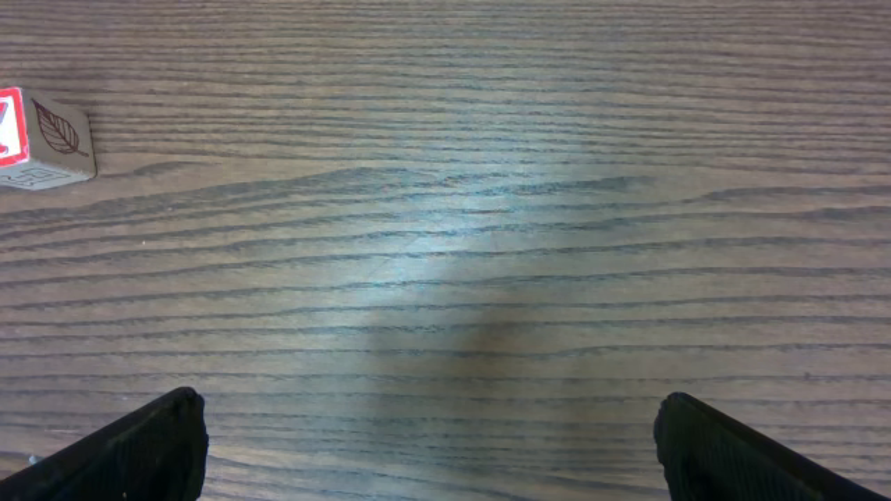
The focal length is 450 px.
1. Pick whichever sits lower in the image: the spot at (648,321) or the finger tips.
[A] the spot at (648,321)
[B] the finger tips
B
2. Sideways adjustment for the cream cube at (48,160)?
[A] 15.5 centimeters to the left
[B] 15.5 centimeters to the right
A
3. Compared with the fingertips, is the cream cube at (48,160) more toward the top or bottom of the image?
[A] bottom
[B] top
B
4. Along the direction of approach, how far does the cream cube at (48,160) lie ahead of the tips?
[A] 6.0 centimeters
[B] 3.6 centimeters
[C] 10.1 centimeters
C
